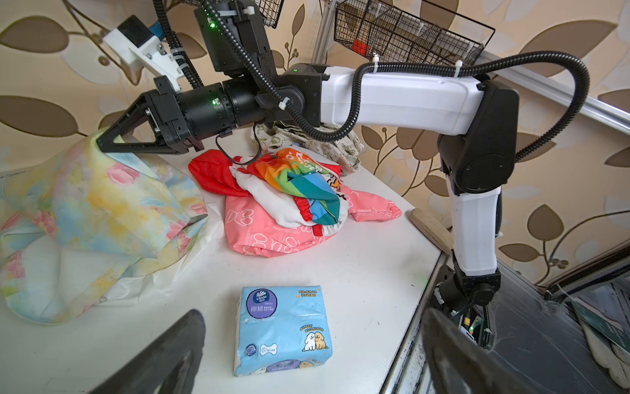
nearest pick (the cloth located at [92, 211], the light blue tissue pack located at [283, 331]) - the cloth
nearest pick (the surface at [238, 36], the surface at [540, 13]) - the surface at [238, 36]
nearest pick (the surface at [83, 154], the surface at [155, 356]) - the surface at [155, 356]
